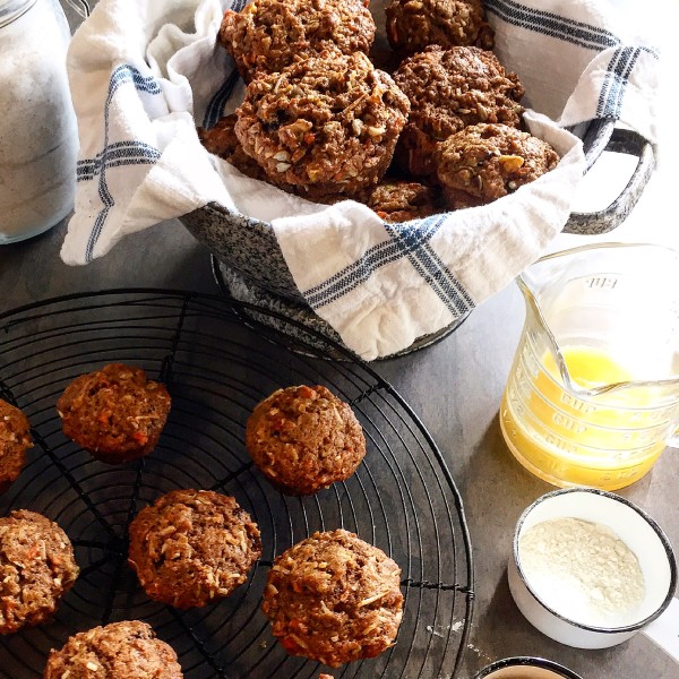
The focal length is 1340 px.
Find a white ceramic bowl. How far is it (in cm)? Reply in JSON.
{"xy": [628, 533], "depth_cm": 70.6}
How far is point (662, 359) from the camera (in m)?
0.751
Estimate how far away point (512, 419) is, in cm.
76.4
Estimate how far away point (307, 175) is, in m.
0.680
